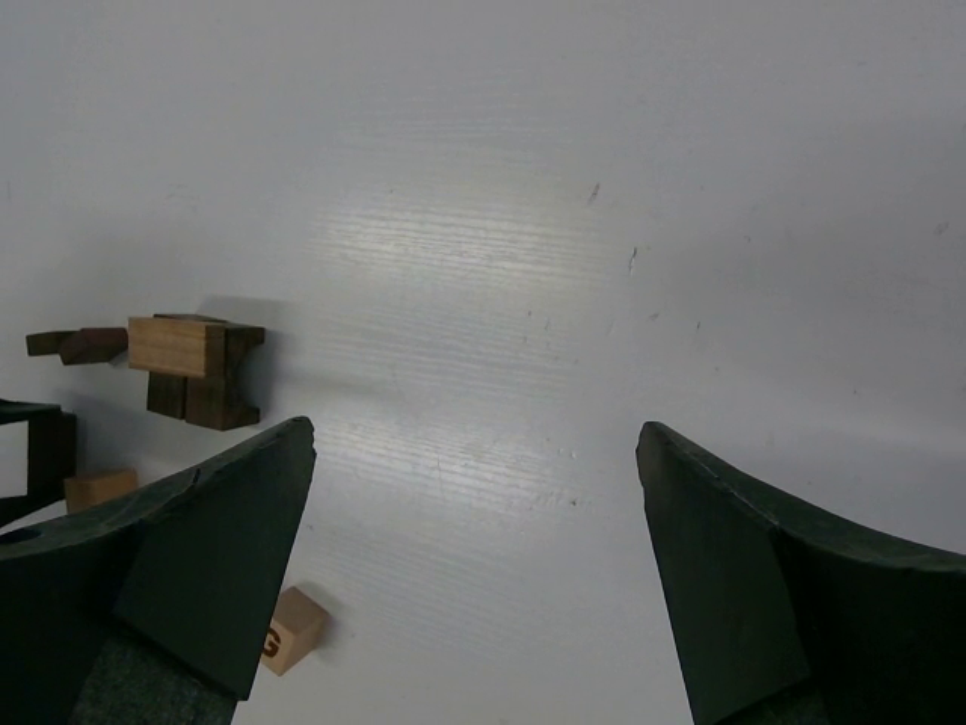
<question>If I push the brown block @ x=296, y=627 from its left side, will it move toward the centre or away from the centre of the photo?</question>
<answer>toward the centre</answer>
<question>If the photo is cropped starting at the lower edge, would the brown block @ x=296, y=627 be removed before the tan block @ x=186, y=348?</question>
<answer>yes</answer>
<question>Would a small leftward step of the gripper, as seen by the wrist camera, shrink its side-to-side gap to the tan block @ x=186, y=348?</question>
<answer>yes</answer>
